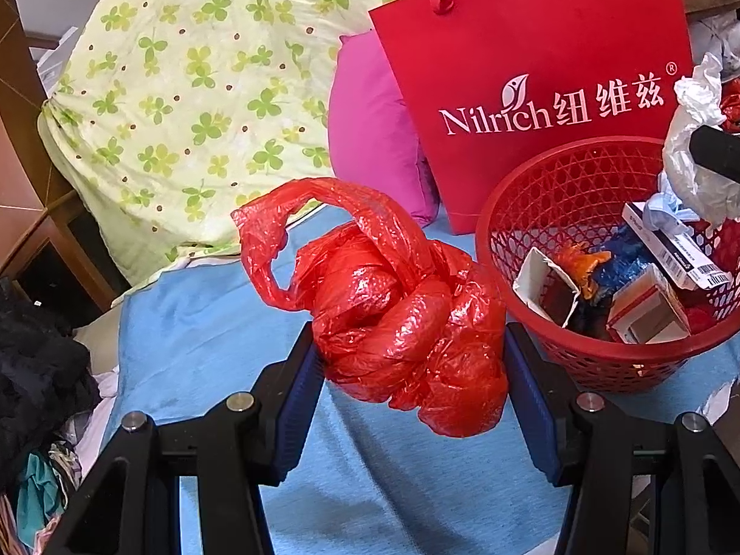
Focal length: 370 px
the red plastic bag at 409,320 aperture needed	5.1 cm
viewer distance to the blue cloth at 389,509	24.9 cm
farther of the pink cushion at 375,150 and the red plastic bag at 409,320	The pink cushion
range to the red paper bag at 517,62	32.9 cm
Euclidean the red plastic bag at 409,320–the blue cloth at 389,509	26.3 cm
